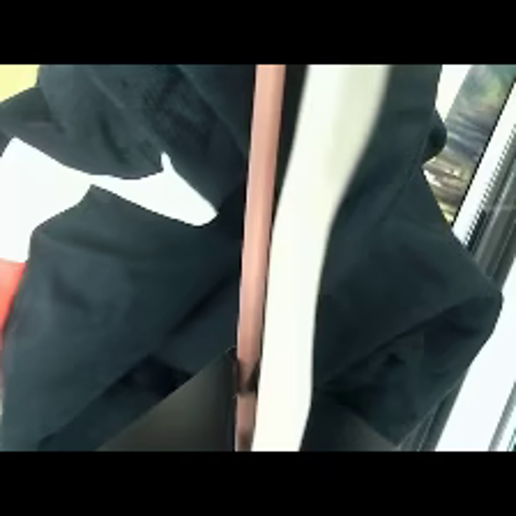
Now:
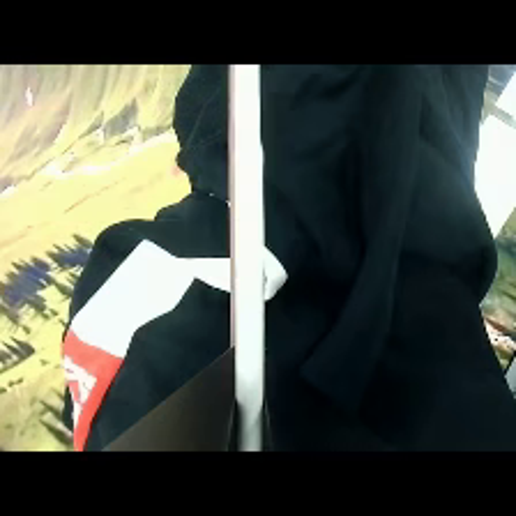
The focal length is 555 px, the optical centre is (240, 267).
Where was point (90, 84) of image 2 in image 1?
out of view
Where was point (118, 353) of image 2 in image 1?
[20, 258]
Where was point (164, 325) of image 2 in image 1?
[67, 220]
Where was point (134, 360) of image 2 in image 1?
[39, 263]
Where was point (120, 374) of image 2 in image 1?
[26, 280]
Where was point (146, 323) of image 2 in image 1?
[46, 220]
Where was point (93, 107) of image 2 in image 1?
out of view
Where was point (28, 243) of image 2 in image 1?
out of view
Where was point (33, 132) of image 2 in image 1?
out of view
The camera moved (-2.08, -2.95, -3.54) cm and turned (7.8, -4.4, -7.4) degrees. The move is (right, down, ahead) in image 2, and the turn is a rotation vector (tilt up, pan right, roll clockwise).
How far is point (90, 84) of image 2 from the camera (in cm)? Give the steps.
Match in image 1: out of view, so can't triangulate
Estimated depth ≈ 45.0 cm
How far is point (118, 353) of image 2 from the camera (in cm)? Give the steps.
Match in image 1: (20, 258)
Lens distortion: small
Corrected for the turn = (20, 258) rotated by (-7.8, 4.4, 7.4) degrees = (65, 308)
Disparity in x = 65 − 118 = -53 px
Pixels from centre = 65 − 240 = -175 px
Depth = (focal length × move right − pixels from centre × move ahead) / disparity = (555 × (-2.08) − (-175) × (-3.54)) / (-53) = (-1154.4 − 619.5) / (-53) = -1773.9 / (-53) = 33.5 cm
